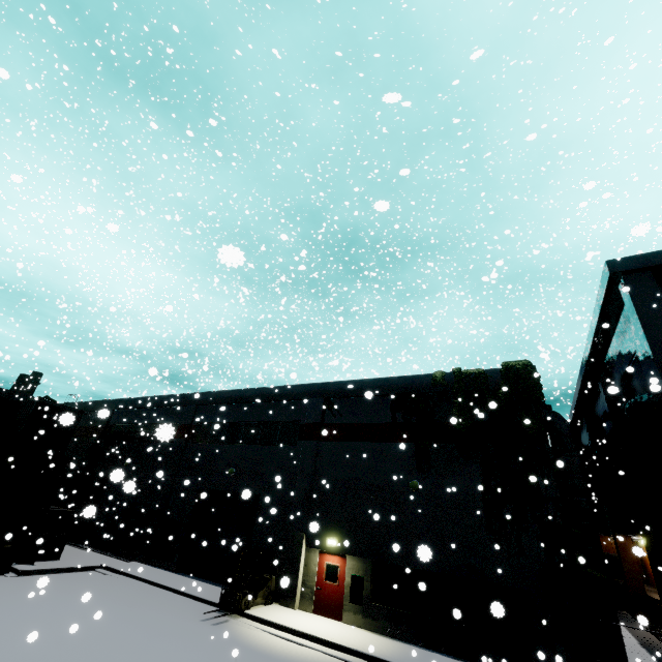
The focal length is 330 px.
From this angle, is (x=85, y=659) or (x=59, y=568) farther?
(x=59, y=568)

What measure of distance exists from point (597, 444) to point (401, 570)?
2433cm

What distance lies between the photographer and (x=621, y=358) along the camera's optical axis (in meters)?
18.8

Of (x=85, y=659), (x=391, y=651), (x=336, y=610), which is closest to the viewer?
(x=85, y=659)

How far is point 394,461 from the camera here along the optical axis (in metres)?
16.2

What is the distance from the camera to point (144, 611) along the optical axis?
13.3 m

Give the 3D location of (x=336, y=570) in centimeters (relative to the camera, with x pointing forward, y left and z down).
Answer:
(1520, -26, 1099)

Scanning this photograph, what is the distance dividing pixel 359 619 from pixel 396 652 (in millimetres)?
2519

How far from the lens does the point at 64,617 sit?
11.8 metres

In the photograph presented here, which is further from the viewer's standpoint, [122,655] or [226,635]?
[122,655]

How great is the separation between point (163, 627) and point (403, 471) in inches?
435

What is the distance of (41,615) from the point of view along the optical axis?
1169 cm

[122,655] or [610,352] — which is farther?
[610,352]

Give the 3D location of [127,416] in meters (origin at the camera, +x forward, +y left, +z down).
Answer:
(28.64, 17.59, 7.38)

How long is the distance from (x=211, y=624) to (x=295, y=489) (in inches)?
252

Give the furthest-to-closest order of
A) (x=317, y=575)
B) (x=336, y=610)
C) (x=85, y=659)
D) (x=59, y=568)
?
(x=59, y=568) → (x=317, y=575) → (x=336, y=610) → (x=85, y=659)

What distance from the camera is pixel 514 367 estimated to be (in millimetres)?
15383

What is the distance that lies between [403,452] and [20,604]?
16290mm

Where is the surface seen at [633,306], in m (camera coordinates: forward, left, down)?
(14.38, -13.14, -1.06)

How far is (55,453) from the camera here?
1986 cm

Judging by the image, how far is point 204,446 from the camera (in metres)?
22.7

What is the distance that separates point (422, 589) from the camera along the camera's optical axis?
7477 millimetres

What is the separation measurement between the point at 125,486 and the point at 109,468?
2711cm
